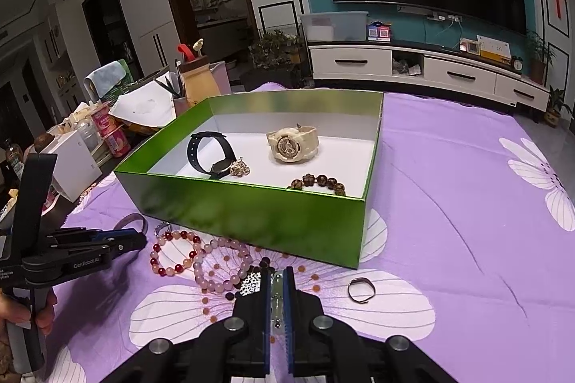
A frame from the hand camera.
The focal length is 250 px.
Input: Find the real distance, not the image one, between the cream watch seen at <291, 144> and the purple cloth seen at <478, 262>. [centimeters] Return JSON.
Output: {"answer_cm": 24.1}
Input: the cream watch seen at <291, 144> how wide
[centimeters] Return JSON.
Output: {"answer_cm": 4.2}
Input: How long is the cream watch seen at <291, 144> please (centimeters)? Return JSON.
Output: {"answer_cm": 6.0}
Input: How far does the cream watch seen at <291, 144> lie from the point of view of this shot (centimeters)? Return JSON.
Output: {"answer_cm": 29.0}
Input: The purple cloth or the black watch seen at <220, 169>: which one is nearer the camera? Return JSON.
Output: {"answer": "purple cloth"}
Input: Give an estimate of the distance between the black watch seen at <220, 169> and the green box seen at <311, 224>. [centimeters] Return JSON.
Output: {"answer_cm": 18.9}
